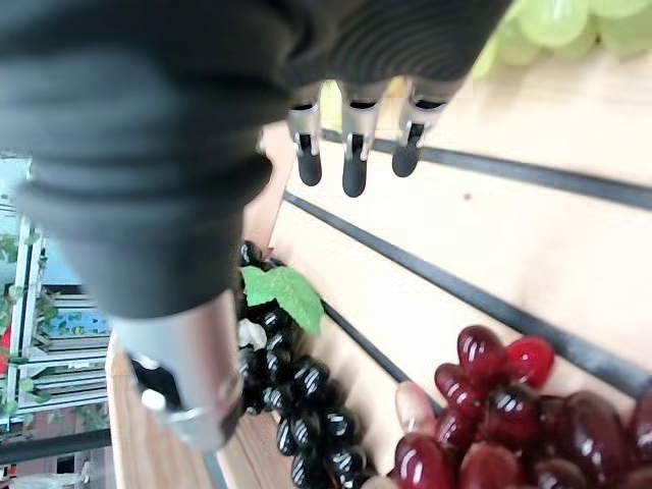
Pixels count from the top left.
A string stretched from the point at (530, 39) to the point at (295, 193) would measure 9.0 in.
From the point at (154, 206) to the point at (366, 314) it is 8.4 in.
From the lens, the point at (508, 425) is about 4.9 in away.
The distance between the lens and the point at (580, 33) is 5.0 in.
